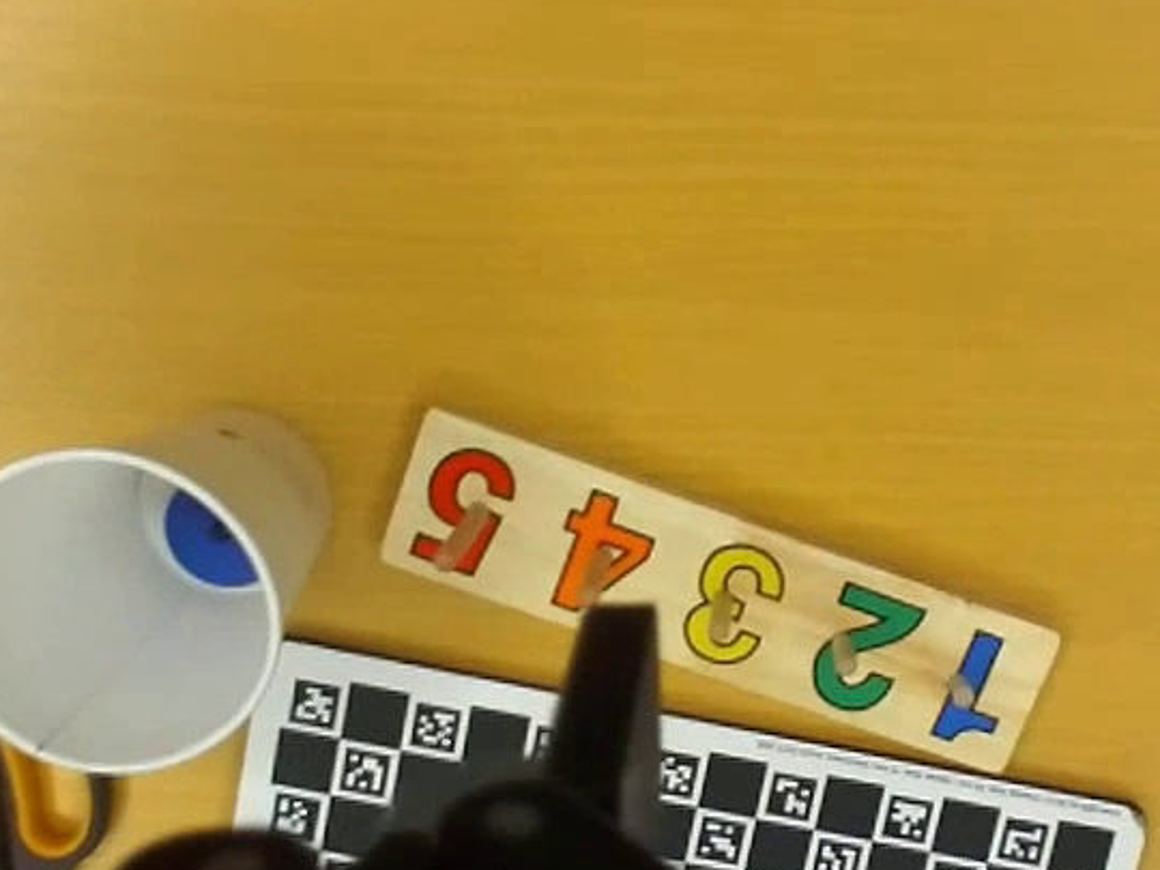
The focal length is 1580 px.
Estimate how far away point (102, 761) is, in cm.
41.8
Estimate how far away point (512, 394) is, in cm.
49.6
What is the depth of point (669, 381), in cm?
49.5
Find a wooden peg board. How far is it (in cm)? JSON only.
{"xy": [576, 518], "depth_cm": 49.6}
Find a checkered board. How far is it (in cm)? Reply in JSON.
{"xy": [959, 868], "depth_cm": 52.9}
